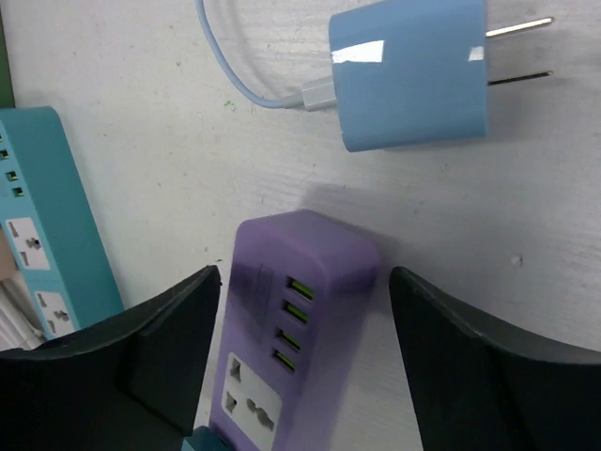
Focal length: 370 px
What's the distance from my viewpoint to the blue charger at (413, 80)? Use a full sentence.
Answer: The blue charger at (413, 80) lies at roughly 100 mm from the camera.
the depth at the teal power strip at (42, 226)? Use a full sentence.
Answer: The teal power strip at (42, 226) sits 212 mm from the camera.
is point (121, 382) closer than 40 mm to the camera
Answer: No.
